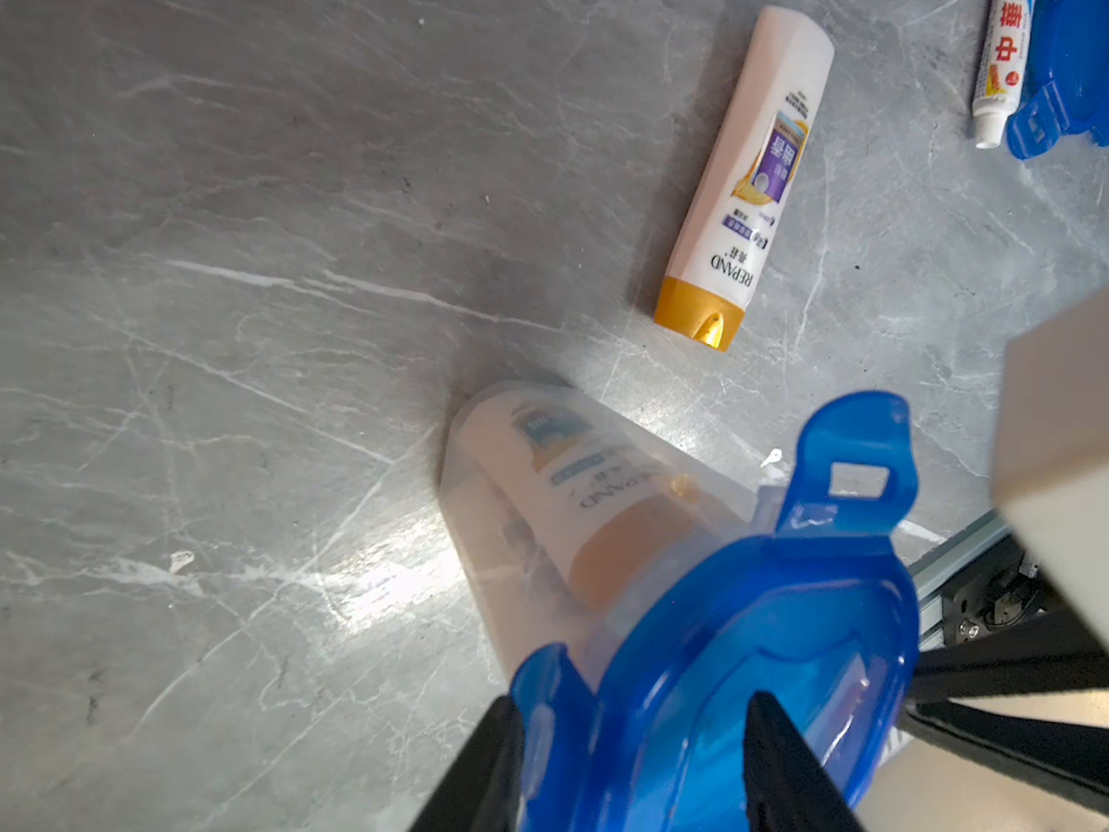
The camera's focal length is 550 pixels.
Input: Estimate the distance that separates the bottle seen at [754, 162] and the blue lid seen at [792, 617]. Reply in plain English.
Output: Close to 166 mm.
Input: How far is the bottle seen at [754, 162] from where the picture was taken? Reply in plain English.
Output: Looks like 208 mm.
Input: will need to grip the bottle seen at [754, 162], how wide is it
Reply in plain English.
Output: Probably around 34 mm.
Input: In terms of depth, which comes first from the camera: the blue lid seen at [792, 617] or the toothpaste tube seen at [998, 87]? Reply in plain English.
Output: The blue lid, by the look of it.
